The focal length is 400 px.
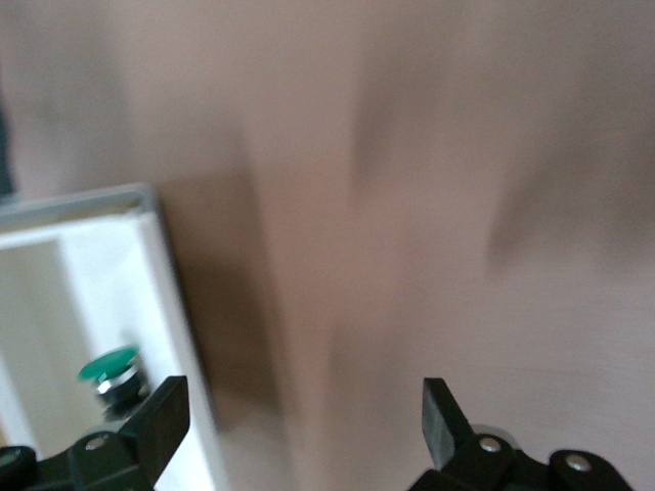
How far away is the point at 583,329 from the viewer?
17.7 centimetres

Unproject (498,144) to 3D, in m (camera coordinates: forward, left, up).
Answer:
(0.179, -0.076, 0.048)

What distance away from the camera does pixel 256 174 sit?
28.5 cm

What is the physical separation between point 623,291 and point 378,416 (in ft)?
0.564

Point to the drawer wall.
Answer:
(169, 297)

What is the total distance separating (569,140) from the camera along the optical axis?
162 millimetres

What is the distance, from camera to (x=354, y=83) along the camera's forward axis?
217 millimetres

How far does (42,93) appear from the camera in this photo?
49.0cm

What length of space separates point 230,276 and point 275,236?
74 mm

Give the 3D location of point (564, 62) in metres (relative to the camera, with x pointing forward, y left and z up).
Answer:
(0.156, -0.093, 0.074)

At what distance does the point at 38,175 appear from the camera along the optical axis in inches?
22.92

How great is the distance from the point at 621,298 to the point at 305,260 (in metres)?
0.180

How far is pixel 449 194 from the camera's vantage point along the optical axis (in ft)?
0.655

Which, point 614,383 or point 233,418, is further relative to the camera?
point 233,418

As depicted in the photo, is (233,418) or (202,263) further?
(233,418)

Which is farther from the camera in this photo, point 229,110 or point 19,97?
point 19,97

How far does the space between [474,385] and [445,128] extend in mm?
139

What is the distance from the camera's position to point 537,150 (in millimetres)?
170
